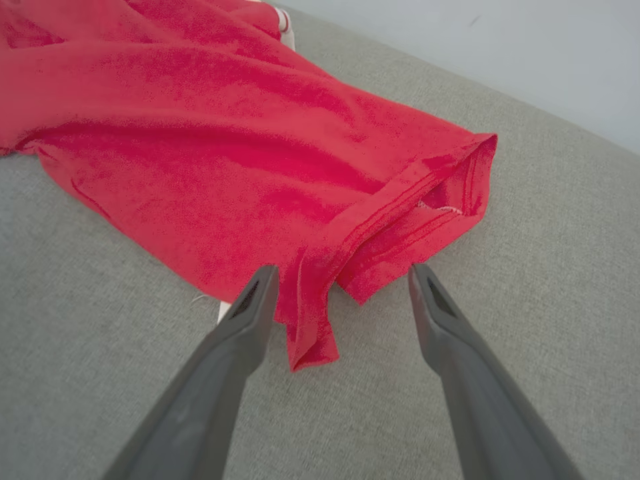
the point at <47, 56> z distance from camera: 21 cm
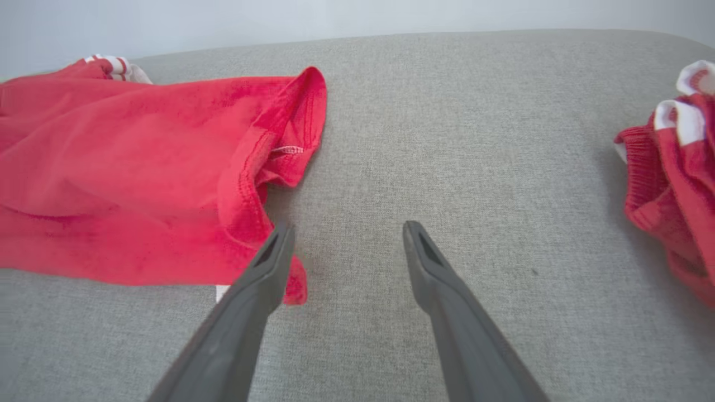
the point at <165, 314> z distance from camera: 15 cm
